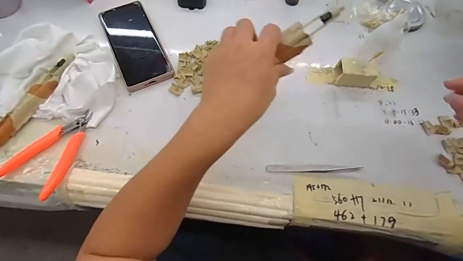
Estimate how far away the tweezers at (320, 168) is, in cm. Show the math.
Edge pixels: (265, 168), (359, 170)
True span across the line of sight ≈ 12.7 cm
Span in pixels = √((359 - 265)² + (170 - 168)²) = 94 px
Focal length ≈ 270 px
Depth = focal length × true span / span in pixels = 270 × 12.7 / 94 = 36.5 cm
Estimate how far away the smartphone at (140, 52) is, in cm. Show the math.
Edge pixels: (119, 5), (152, 84)
True span across the line of sight ≈ 13.6 cm
Span in pixels = √((152 - 119)² + (84 - 5)²) = 86 px
Depth = focal length × true span / span in pixels = 270 × 13.6 / 86 = 42.7 cm
